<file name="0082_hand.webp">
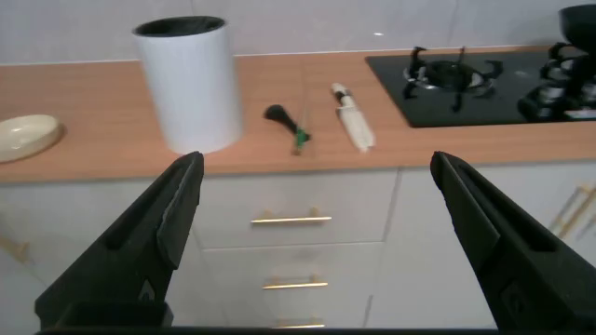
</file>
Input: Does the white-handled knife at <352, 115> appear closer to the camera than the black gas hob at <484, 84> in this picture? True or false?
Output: True.
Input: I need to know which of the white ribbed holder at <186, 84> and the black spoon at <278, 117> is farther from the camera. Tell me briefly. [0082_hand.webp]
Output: The black spoon is further away.
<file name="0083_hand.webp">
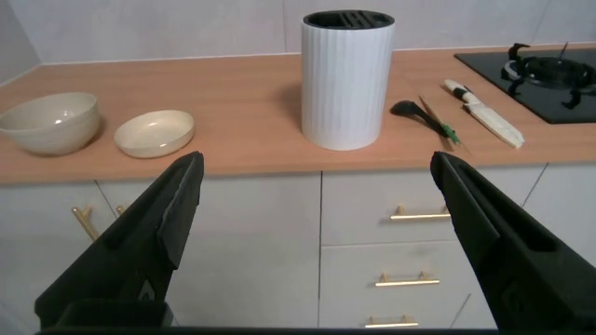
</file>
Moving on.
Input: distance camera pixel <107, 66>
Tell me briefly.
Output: Its depth is about 80.9 centimetres.
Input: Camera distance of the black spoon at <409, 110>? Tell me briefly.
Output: I'd say 50.1 centimetres.
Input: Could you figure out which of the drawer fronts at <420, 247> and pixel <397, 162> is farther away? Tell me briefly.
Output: The drawer fronts at <420, 247> lies farther out.
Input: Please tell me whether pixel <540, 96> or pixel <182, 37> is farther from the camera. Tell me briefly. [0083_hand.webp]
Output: It would be pixel <182, 37>.
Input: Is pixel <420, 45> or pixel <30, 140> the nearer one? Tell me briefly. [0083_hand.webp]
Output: pixel <30, 140>
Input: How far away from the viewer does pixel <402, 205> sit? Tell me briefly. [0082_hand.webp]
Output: Close to 49.2 centimetres.
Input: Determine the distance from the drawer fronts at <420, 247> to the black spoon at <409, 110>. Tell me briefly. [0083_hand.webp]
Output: My estimate is 25.5 centimetres.
